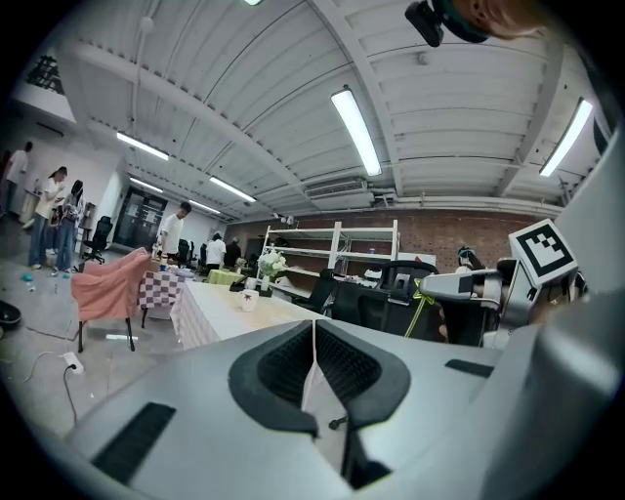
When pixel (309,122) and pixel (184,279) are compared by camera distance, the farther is pixel (309,122).
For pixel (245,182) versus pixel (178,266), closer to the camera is pixel (178,266).
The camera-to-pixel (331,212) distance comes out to 11.2 ft.
